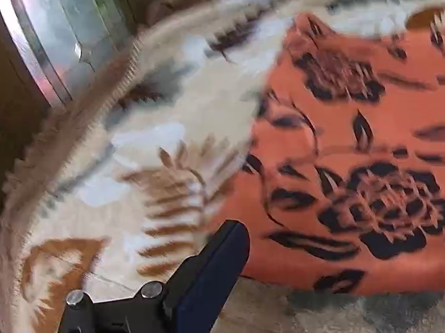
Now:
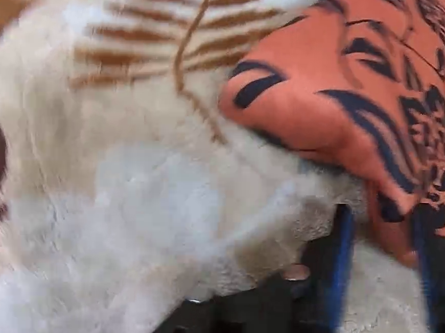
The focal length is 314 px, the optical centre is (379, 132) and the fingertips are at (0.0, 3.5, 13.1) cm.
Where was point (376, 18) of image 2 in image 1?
[282, 159]
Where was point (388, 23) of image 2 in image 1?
[293, 152]
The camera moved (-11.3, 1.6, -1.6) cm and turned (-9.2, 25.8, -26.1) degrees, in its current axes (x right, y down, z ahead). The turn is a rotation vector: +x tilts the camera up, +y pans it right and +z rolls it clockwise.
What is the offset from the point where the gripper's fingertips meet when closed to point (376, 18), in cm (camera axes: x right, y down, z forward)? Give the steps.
In image 1: (282, 159)
Lens distortion: small
Without the rotation = (282, 159) rotated by (9.2, -25.8, 26.1) degrees = (100, 11)
Shift in x = 100 - 376 = -276 px
Pixels from centre = 100 - 379 = -279 px
Depth = (focal length * move right - pixels from centre * move ahead) / shift = (314 * (-11.3) - (-279) * (-1.6)) / (-276) = (-3548.2 - 446.4) / (-276) = -3994.6 / (-276) = 14.5 cm
Right of the camera: about -0.2 cm
Down from the camera: about -5.6 cm
Offset = (right, down, depth) - fingertips = (-0.2, -5.6, 14.5) - (0.0, 3.5, 13.1) = (-0.2, -9.1, 1.4) cm
Would the fingertips close on that exact spot? no
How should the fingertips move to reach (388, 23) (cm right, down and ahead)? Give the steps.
In image 1: (293, 152)
Lens distortion: small
Without the rotation = (293, 152) rotated by (9.2, -25.8, 26.1) degrees = (121, 10)
Shift in x = 121 - 388 = -267 px
Pixels from centre = 121 - 379 = -258 px
Depth = (focal length * move right - pixels from centre * move ahead) / shift = (314 * (-11.3) - (-258) * (-1.6)) / (-267) = (-3548.2 - 412.8) / (-267) = -3961 / (-267) = 14.8 cm
Right of the camera: about 0.4 cm
Down from the camera: about -5.4 cm
Offset = (right, down, depth) - fingertips = (0.4, -5.4, 14.8) - (0.0, 3.5, 13.1) = (0.4, -8.9, 1.7) cm
Would the fingertips close on that exact spot? no
